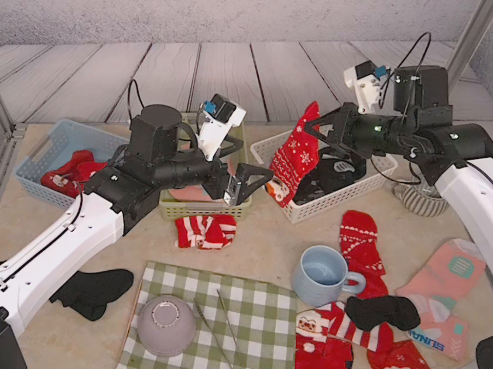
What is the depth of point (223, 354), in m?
0.829
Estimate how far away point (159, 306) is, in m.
0.831
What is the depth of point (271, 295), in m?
0.899
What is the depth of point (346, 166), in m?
1.072
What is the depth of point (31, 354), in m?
0.845
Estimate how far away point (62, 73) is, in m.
1.145
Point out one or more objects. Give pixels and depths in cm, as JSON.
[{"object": "black sock near mug", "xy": [402, 311], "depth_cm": 85.8}, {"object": "green white checkered cloth", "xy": [243, 343], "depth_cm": 85.0}, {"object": "red white striped Santa sock", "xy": [367, 313], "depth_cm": 87.6}, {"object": "lilac ceramic bowl", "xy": [167, 323], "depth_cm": 81.0}, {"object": "red Santa sock front", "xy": [394, 363], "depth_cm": 80.6}]
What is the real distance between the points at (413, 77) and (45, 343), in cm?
78.8
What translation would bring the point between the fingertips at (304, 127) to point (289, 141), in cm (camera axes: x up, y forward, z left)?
-2.3, 3.6, 1.8
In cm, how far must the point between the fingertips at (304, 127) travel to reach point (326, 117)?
4.8
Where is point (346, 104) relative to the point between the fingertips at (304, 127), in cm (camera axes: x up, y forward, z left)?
2.8, -9.6, -3.8
